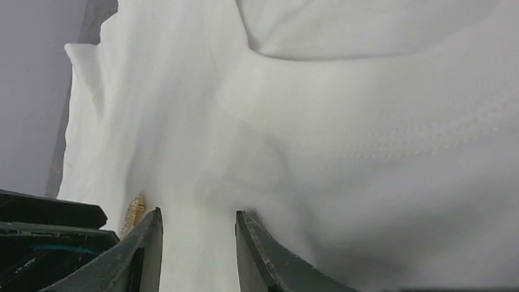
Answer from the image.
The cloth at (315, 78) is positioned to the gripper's right.
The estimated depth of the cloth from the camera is 128 mm.
